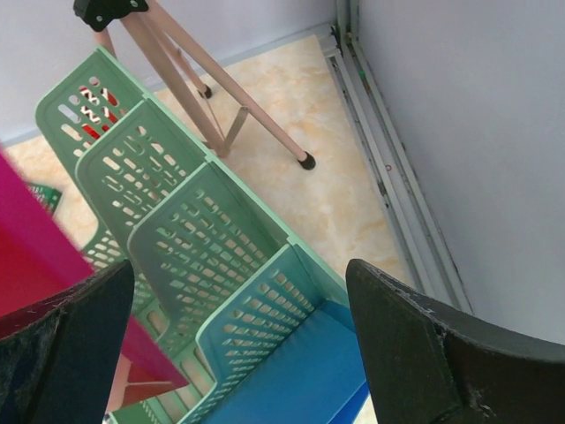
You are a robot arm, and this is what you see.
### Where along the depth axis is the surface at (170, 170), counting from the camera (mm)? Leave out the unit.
355

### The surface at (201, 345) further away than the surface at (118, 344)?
yes

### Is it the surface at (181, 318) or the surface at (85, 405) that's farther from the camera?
surface at (181, 318)

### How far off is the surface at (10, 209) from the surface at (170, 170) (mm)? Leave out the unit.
251

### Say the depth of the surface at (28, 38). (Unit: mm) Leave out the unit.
530

